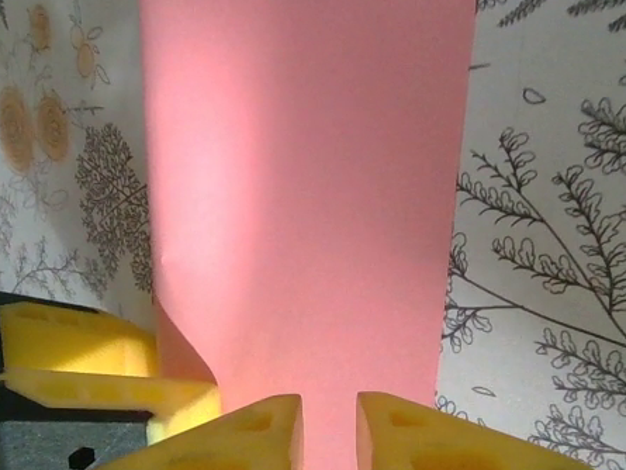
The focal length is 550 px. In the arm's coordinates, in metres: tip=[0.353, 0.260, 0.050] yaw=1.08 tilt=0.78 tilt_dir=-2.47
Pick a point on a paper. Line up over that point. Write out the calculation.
Paper: pixel (305, 182)
Where the gripper would land: (440, 352)
Gap right in the image ≈ -0.038 m
Gap up in the image ≈ 0.035 m
Image right, in the arm's axes = (cos(yaw), sin(yaw)) = (cos(1.08), sin(1.08)) = (0.471, 0.882)
Image up, in the arm's axes = (-sin(yaw), cos(yaw)) = (-0.882, 0.471)
Move = gap right × image right + gap up × image up = -0.038 × (0.471, 0.882) + 0.035 × (-0.882, 0.471) = (-0.049, -0.017) m
Target = tip + move = (0.353, 0.260) + (-0.049, -0.017) = (0.304, 0.243) m
Distance to move = √((-0.049)² + (-0.017)²) = 0.052 m
Lined up already (within 0.02 m)? 0.052 ≥ 0.02, so no
